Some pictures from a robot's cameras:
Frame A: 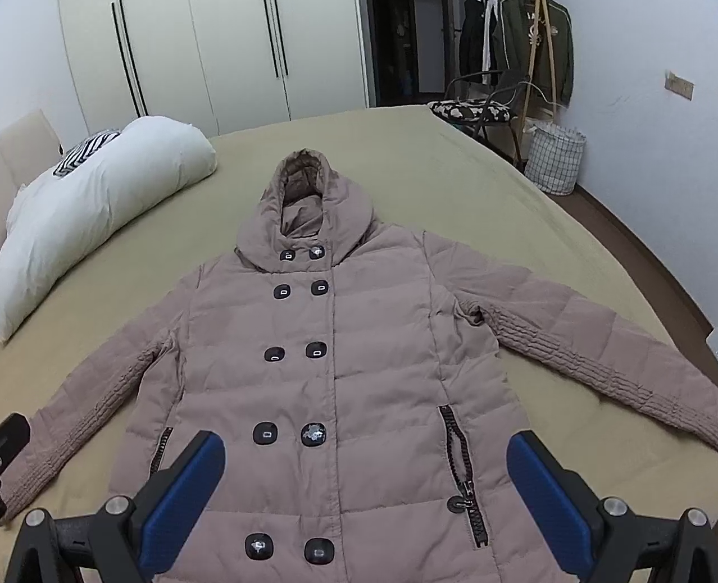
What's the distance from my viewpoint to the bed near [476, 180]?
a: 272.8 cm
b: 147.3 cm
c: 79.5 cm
c
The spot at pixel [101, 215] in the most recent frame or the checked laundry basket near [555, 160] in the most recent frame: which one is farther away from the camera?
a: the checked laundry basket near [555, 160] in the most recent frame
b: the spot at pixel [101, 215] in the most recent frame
a
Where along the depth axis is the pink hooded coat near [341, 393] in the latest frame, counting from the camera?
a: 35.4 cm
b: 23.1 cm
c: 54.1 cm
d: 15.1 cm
a
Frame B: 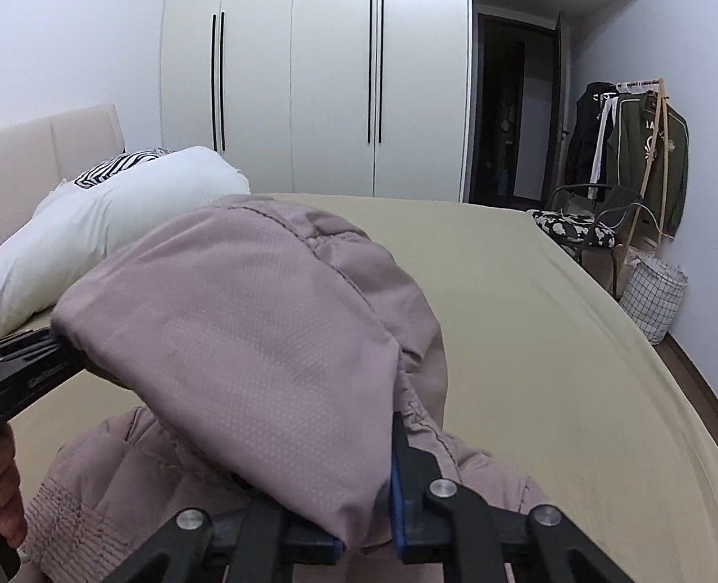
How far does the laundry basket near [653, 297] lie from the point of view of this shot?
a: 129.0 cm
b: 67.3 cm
a
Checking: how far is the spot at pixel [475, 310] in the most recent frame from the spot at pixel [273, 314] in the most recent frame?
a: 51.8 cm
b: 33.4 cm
a
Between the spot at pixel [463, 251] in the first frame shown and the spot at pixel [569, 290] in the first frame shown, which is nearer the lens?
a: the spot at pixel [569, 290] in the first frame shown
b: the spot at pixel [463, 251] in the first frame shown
a
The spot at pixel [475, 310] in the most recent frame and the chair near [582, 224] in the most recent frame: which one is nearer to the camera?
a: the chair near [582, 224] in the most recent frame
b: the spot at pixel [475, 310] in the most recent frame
b
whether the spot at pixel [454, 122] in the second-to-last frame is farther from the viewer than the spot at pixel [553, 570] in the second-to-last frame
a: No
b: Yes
b
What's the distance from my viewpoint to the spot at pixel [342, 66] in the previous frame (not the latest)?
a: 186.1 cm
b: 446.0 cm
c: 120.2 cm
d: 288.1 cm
a
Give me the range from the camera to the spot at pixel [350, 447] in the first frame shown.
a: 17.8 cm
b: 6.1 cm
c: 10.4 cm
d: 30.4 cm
d
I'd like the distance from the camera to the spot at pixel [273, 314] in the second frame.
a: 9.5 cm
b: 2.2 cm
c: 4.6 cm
a
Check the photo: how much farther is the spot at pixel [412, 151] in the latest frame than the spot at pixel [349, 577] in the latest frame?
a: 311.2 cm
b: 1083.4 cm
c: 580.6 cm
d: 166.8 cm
d
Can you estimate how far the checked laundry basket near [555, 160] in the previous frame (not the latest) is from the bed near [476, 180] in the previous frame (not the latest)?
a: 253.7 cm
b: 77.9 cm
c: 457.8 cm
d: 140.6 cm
d
